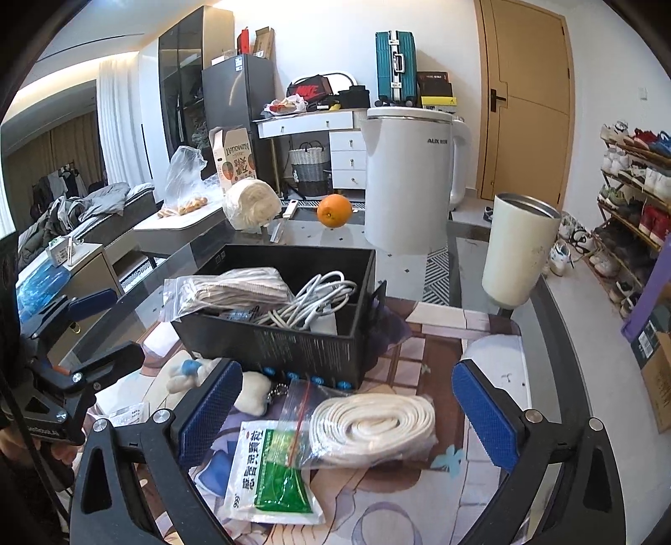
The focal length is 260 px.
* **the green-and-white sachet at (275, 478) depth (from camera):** 13cm.
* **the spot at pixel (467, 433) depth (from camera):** 17cm.
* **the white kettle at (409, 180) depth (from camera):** 33cm.
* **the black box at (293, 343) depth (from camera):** 17cm.
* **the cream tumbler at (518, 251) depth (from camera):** 23cm.
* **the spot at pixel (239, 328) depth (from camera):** 18cm.
